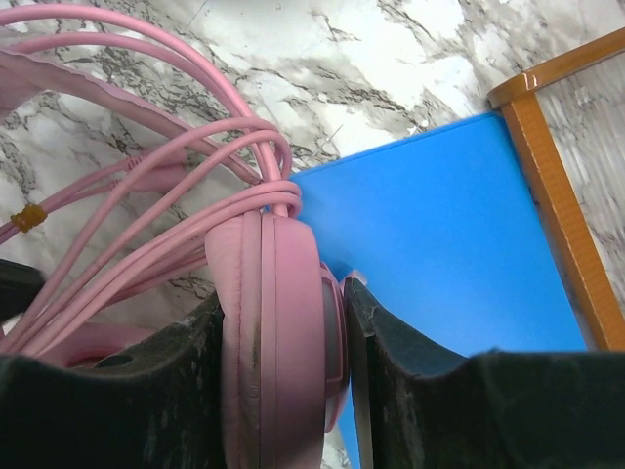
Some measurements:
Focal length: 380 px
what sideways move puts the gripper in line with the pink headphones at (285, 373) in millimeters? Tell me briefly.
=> Probably 2 mm left.
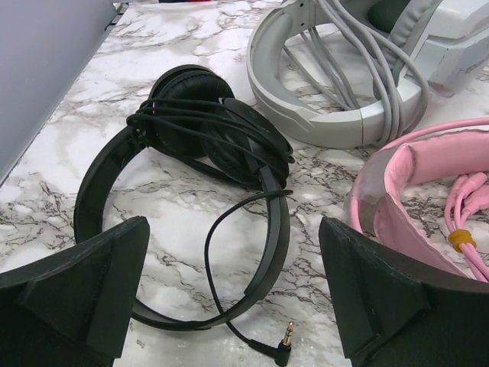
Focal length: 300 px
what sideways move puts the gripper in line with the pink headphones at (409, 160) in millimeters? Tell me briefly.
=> Probably 112 mm right.
